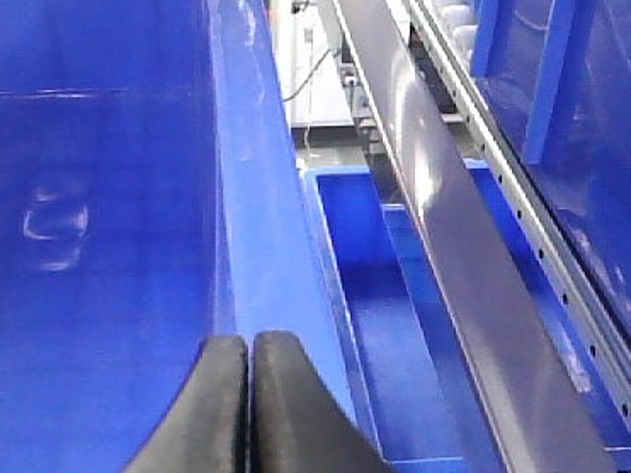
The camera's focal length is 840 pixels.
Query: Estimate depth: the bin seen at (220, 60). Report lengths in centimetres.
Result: 23.9 cm from the camera.
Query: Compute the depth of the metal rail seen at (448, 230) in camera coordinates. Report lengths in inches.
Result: Looks like 16.5 in.
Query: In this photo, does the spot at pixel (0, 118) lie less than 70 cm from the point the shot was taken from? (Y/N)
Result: Y
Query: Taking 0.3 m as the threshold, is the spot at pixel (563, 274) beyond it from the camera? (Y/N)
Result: Y
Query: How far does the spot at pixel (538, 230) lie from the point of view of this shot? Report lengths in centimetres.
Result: Maybe 48.9 cm.
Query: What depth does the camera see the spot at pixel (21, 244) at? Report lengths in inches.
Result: Maybe 16.4 in.
